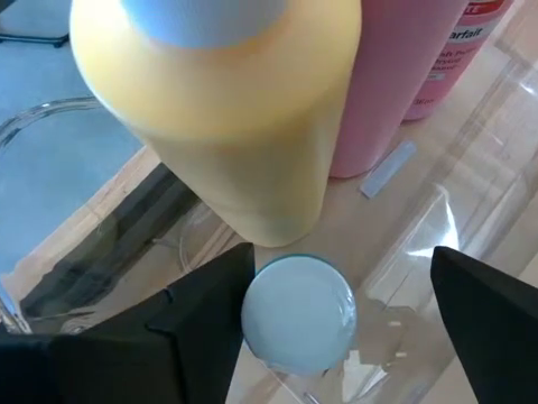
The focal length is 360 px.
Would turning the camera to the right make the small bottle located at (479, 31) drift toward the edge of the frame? No.
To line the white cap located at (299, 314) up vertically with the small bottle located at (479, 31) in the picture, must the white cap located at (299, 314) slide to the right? Yes.
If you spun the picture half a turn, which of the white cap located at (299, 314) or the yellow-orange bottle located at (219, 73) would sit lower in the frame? The yellow-orange bottle.
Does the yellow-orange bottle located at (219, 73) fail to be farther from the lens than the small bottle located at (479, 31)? Yes.
